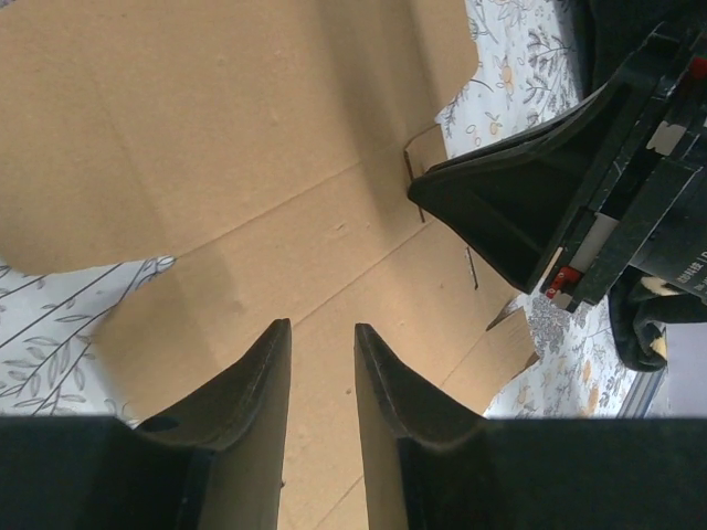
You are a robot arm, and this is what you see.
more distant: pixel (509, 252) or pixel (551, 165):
pixel (509, 252)
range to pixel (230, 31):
18cm
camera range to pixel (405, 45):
25cm
